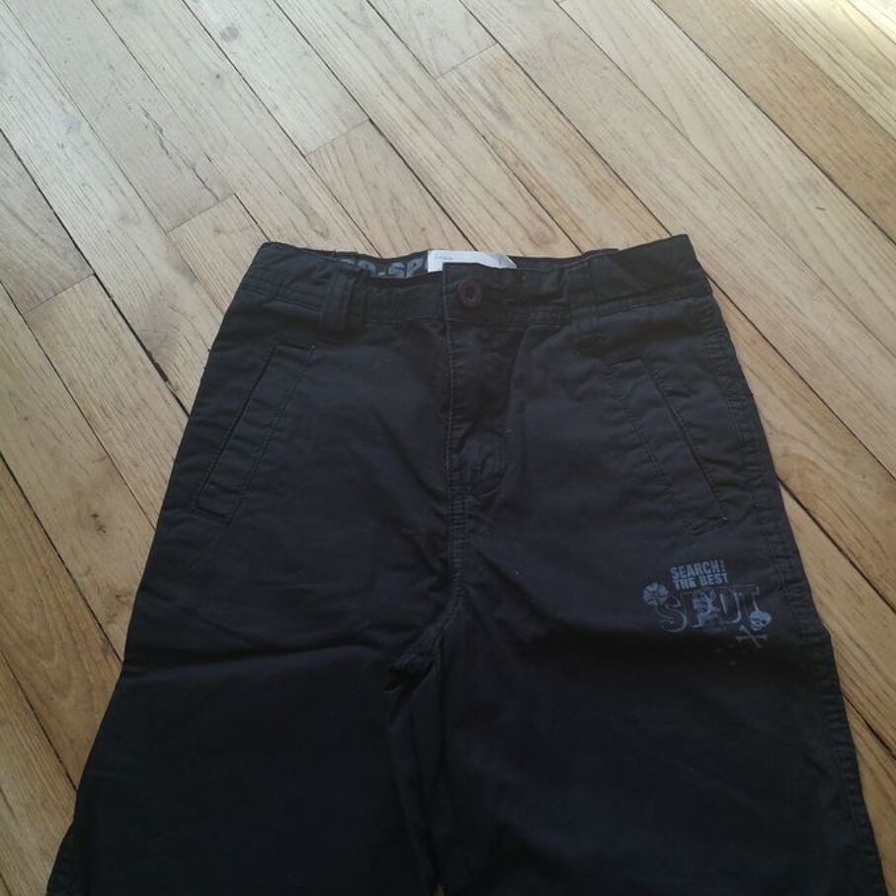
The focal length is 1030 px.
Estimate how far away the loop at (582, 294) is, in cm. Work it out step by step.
Edges: (585, 254), (580, 343)
Physical span ≈ 5.8 cm
Span in the image = √((585 − 580)² + (343 − 254)²) = 89 px
Distance from the camera = focal length × physical span ÷ span in the image = 1030 × 5.8 ÷ 89 = 67.1 cm
